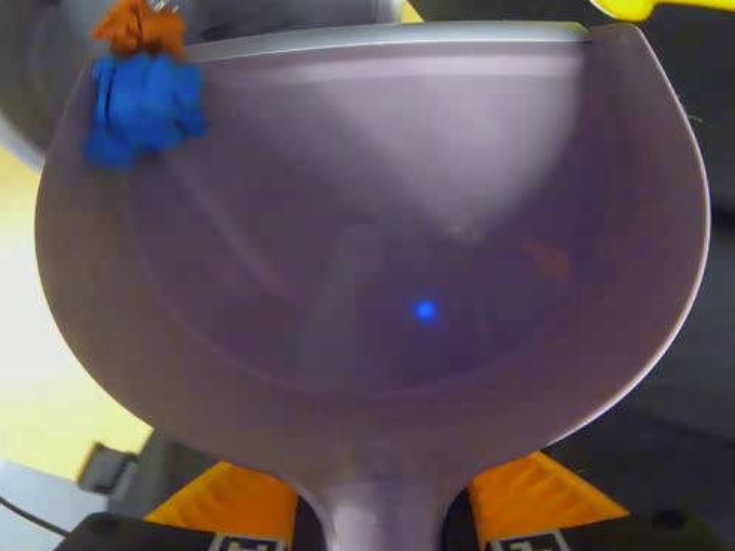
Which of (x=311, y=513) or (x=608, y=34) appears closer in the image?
(x=311, y=513)

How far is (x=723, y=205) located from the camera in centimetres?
41.3

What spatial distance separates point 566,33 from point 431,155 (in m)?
0.072

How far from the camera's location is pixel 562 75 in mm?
143

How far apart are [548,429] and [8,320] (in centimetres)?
37.3

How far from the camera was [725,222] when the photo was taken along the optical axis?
42.4cm

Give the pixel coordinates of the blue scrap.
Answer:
[144, 104]

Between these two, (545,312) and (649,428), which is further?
(649,428)

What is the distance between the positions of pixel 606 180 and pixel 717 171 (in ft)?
1.264

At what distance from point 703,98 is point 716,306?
28.7 centimetres

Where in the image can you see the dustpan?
(379,217)

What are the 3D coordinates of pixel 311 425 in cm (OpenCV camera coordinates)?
(-1.7, 5.1, 13.4)

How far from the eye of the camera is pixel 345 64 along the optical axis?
0.147 m

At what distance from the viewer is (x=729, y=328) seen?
18.24 inches

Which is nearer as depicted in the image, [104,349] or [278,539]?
[278,539]

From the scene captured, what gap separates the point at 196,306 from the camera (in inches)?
6.34

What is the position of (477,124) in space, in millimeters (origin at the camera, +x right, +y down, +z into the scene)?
(38, -59, 154)

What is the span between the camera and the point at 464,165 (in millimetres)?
160

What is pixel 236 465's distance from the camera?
112 mm
